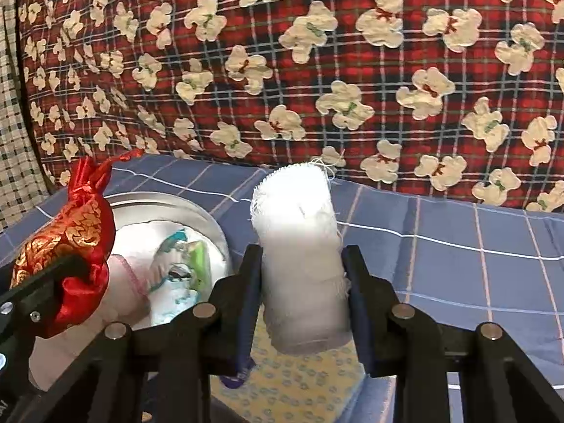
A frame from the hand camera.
<question>Does dragging the pouch leftward take it away from the middle of the image?</question>
<answer>Yes.</answer>
<question>To shift a digital zoom from framing the white gauze roll to framing the pouch, which horizontal direction must the view pan in the image, right or left?</question>
<answer>Left.</answer>
<question>Suppose a half-photo thumbnail must include the part of the basin at x=180, y=211. Which half, left or right, should it show?</question>
<answer>Left.</answer>
<question>After spinning the image a full circle, would the basin at x=180, y=211 lie left or right of centre?</question>
<answer>Left.</answer>
